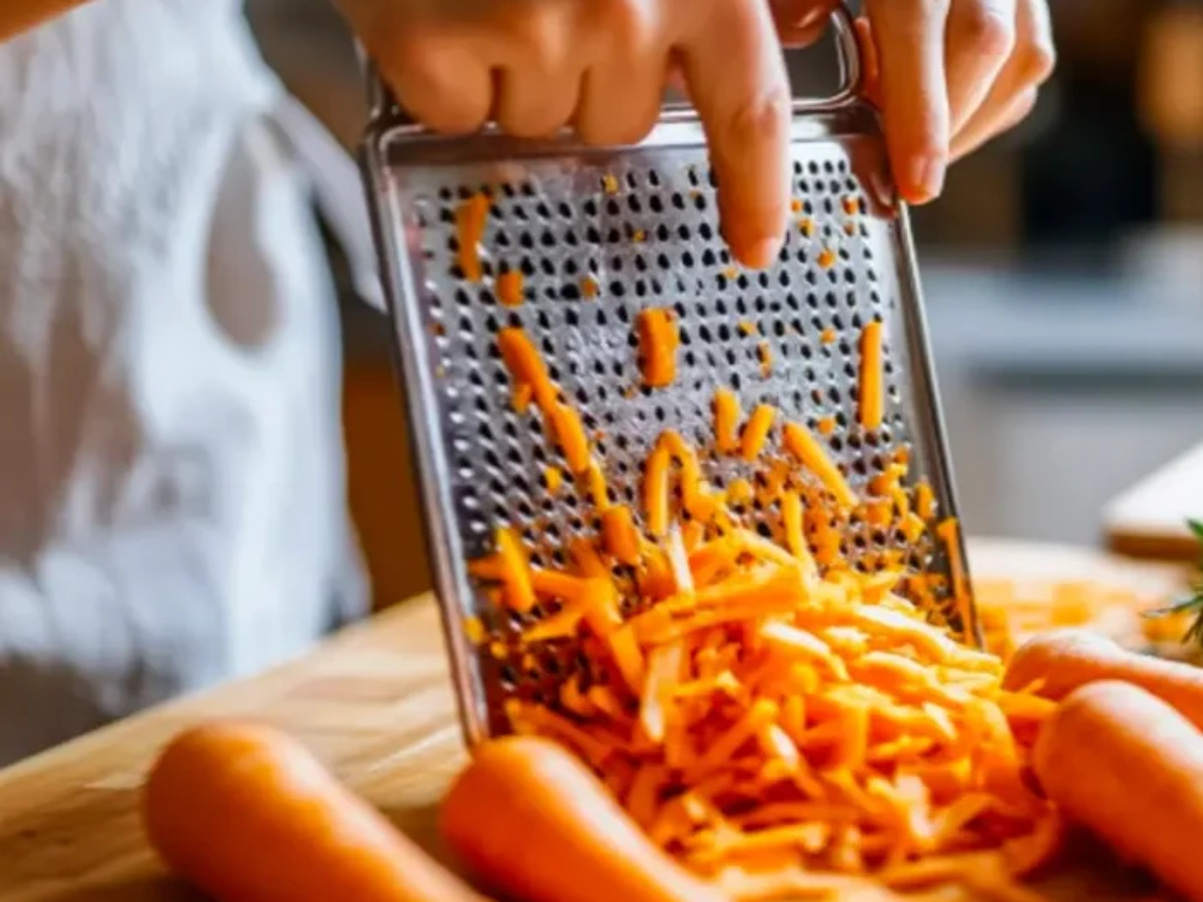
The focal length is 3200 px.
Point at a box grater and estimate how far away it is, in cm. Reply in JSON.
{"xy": [588, 337], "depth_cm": 64.8}
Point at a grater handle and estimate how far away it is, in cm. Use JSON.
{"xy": [674, 112], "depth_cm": 66.4}
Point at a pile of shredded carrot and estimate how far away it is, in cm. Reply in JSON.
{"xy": [793, 691], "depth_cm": 62.3}
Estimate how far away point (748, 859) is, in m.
0.59
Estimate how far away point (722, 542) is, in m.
0.65
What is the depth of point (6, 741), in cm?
73.7
